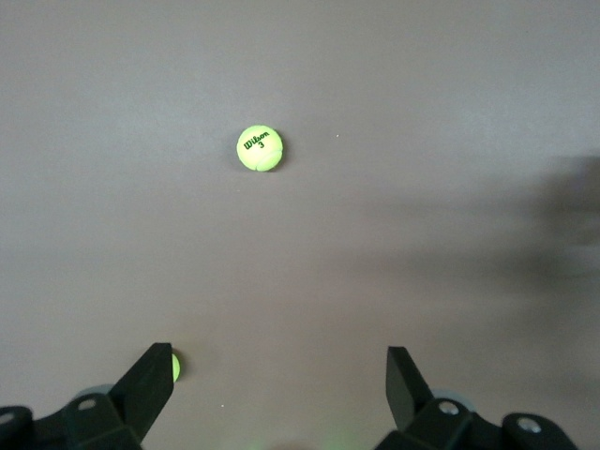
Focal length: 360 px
Q1. What's the z-distance of the point at (145, 100) from the camera (mm)? Answer in JSON.
A1. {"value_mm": 583}

Q2. Camera distance of the point at (337, 82) (mm)? Answer in JSON.
A2. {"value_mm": 571}

Q3. At what distance from the camera does the point at (498, 432) appear (mm)? Answer in JSON.
A3. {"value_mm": 102}

